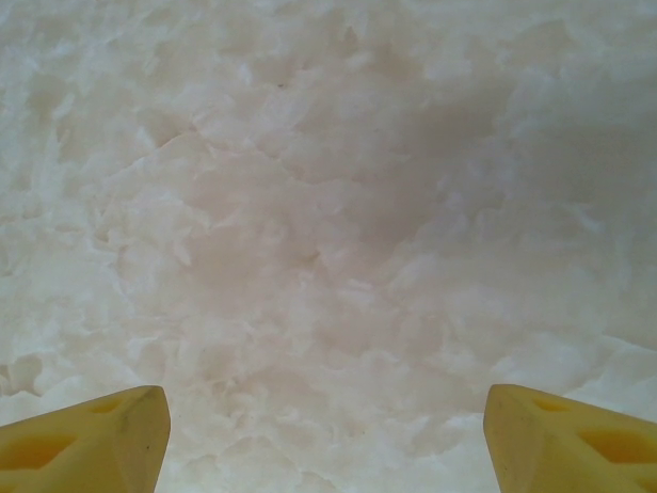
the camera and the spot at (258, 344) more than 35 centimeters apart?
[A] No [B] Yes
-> [A] No
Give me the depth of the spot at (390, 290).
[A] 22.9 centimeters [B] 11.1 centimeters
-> [A] 22.9 centimeters
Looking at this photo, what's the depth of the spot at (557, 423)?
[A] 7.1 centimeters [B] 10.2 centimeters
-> [A] 7.1 centimeters
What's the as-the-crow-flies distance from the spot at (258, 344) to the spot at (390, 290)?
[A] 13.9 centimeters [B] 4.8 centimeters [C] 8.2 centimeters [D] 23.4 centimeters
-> [C] 8.2 centimeters
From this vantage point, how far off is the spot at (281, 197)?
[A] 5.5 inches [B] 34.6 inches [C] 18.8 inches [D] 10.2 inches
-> [D] 10.2 inches
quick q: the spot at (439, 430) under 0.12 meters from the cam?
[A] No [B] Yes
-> [A] No
